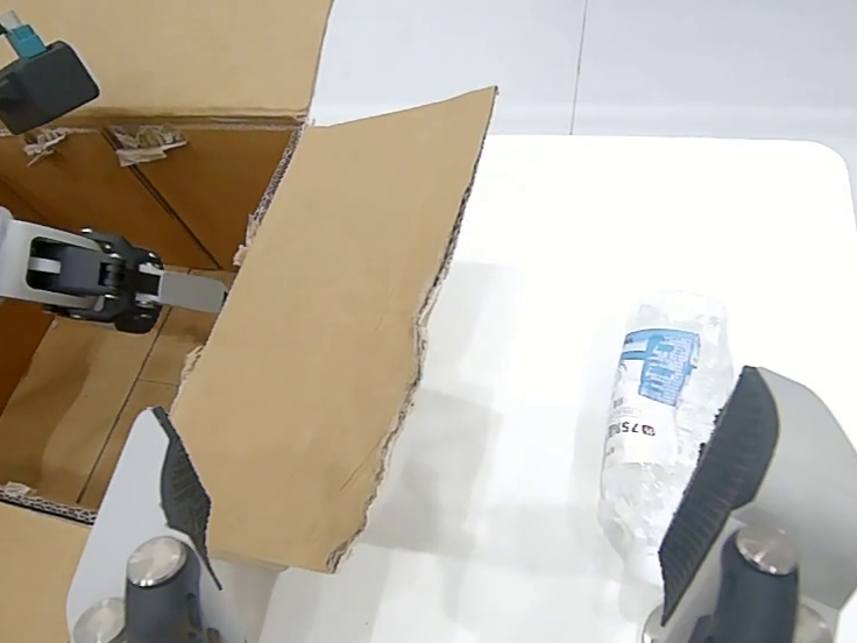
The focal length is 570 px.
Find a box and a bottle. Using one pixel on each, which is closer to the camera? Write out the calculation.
Box: pixel (320, 233), depth ≈ 27.2 cm
Bottle: pixel (672, 382), depth ≈ 34.2 cm
Comparison: 27.2 < 34.2
Closer: box
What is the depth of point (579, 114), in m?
1.39
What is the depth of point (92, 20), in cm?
36.6
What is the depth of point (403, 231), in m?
0.25
